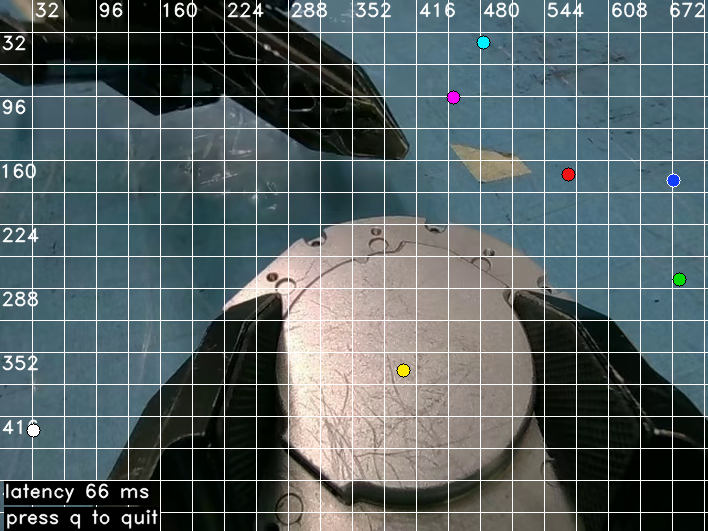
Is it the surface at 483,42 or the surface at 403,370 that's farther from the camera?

surface at 483,42

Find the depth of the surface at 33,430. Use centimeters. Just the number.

13.0

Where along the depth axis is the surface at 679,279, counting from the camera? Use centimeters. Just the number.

15.1

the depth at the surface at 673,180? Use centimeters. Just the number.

17.8

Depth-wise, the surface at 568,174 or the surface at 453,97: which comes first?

surface at 568,174

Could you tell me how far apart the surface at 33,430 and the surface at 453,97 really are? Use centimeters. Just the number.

21.9

